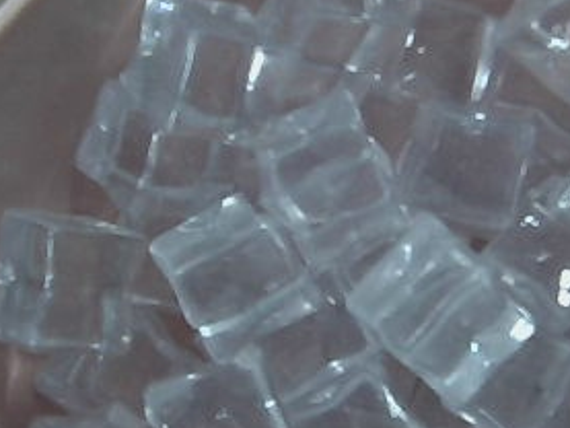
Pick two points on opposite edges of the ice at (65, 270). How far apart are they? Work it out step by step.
Physical size ≈ 2.4 cm
Edges: (49, 350), (76, 217)
Apparent size = √((76 - 49)² + (350 - 217)²) = 136 px
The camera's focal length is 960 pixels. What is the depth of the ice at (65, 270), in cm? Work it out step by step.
Depth = focal length · physical size / apparent size = 960 · 2.4 / 136 = 16.9 cm
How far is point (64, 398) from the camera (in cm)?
17.5
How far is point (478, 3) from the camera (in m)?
0.18
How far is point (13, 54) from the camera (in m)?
0.16
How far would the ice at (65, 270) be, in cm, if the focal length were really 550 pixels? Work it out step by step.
Depth = focal length · physical size / apparent size = 550 · 2.4 / 136 = 9.7 cm
